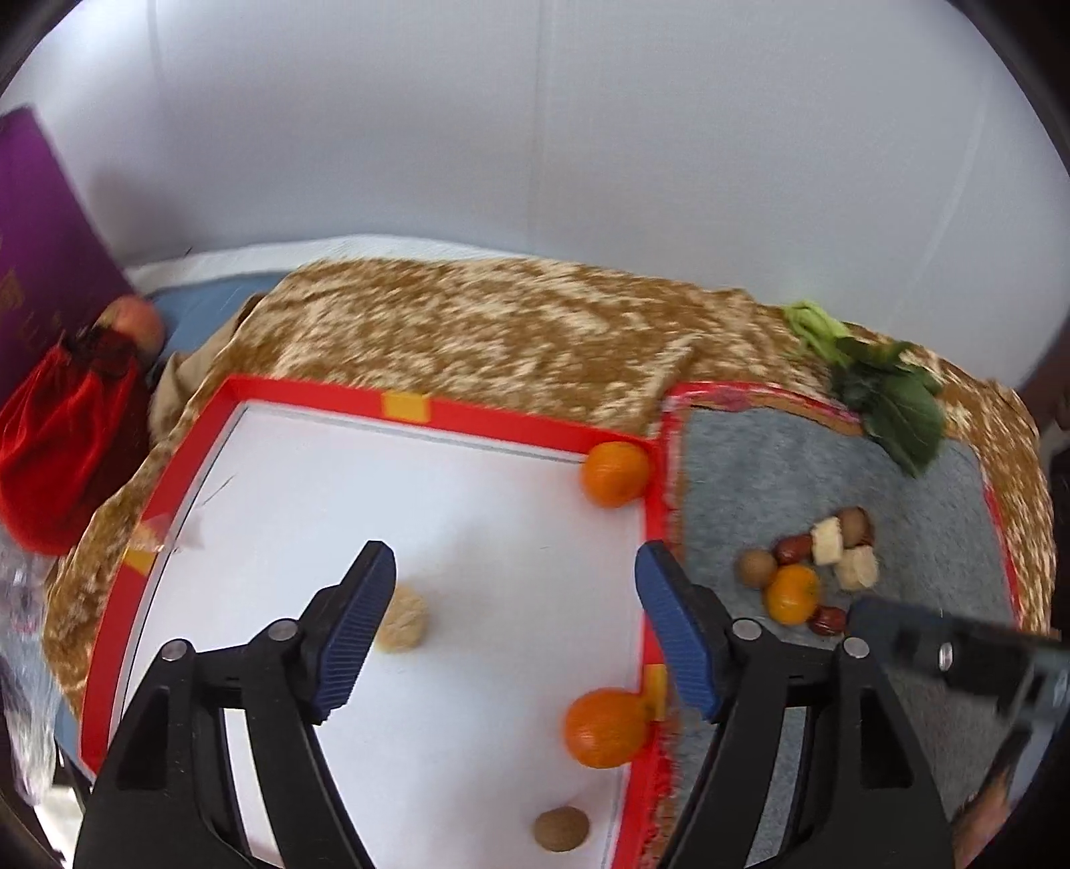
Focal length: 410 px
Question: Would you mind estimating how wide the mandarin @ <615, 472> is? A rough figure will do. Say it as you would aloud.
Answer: Thirty-seven millimetres.

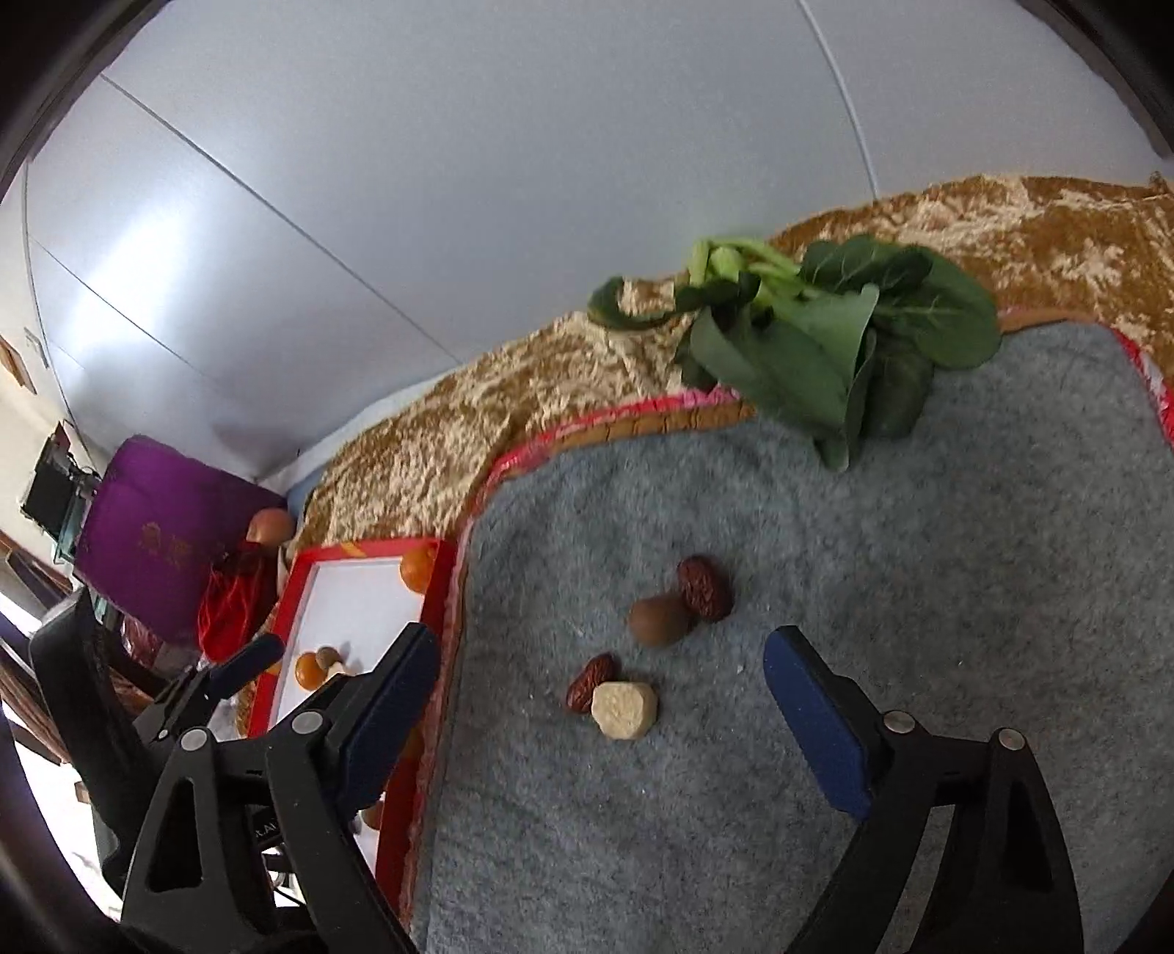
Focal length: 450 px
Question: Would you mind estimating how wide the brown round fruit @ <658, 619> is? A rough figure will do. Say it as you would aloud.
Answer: Twenty-seven millimetres.

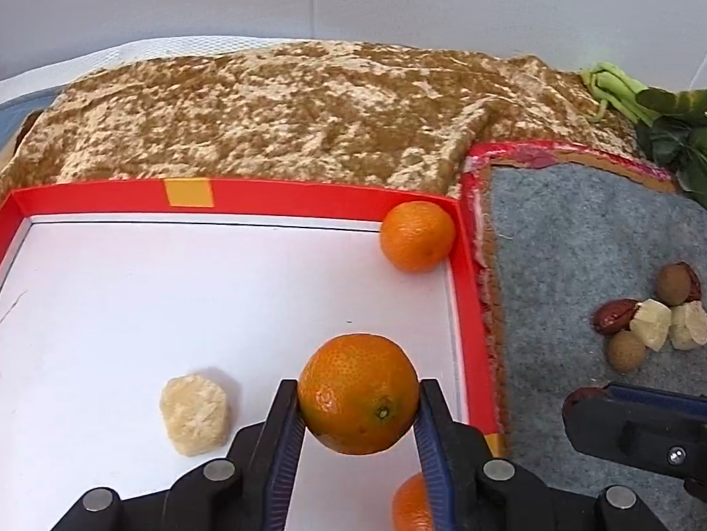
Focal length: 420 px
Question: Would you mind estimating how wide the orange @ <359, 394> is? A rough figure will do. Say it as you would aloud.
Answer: Thirty-two millimetres.

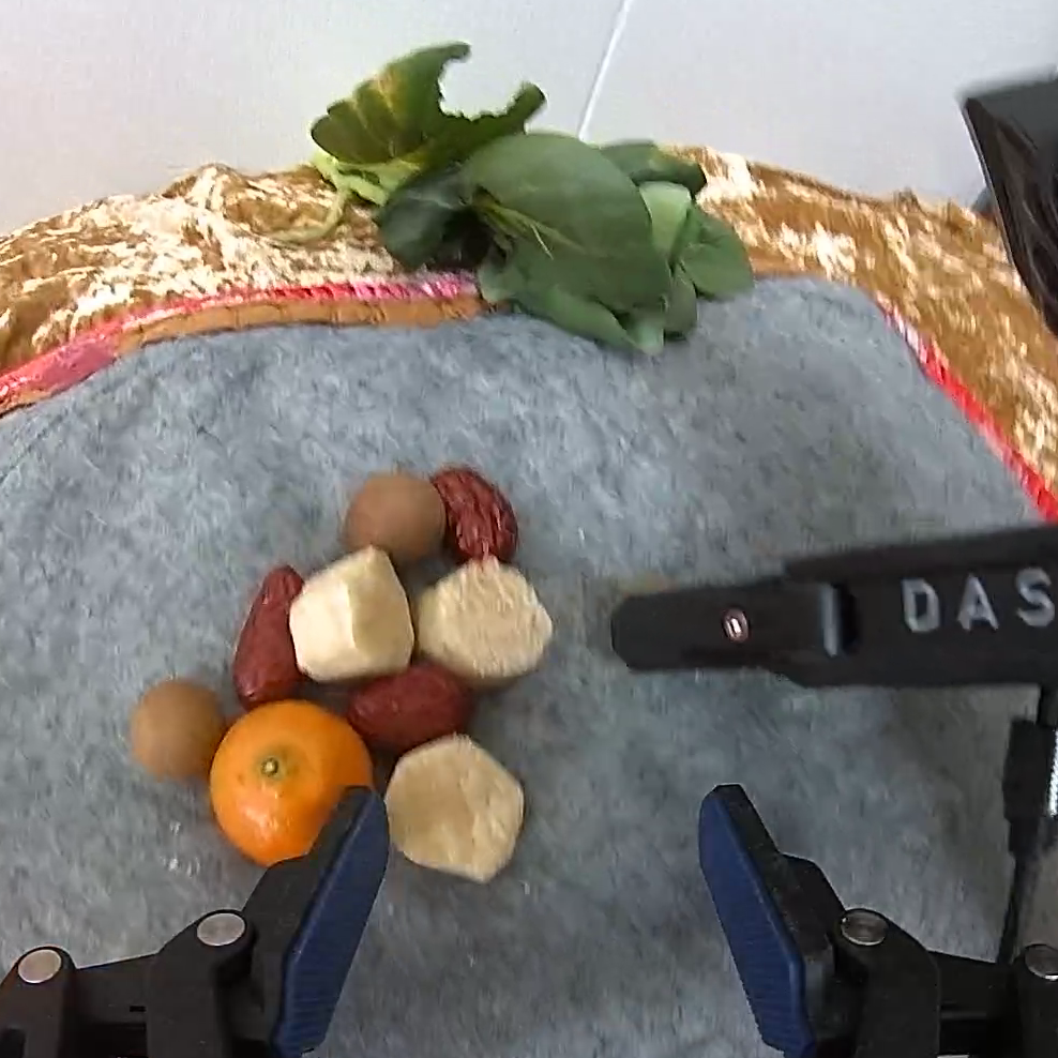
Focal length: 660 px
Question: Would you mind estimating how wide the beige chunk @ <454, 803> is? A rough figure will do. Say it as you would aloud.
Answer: Twenty-eight millimetres.

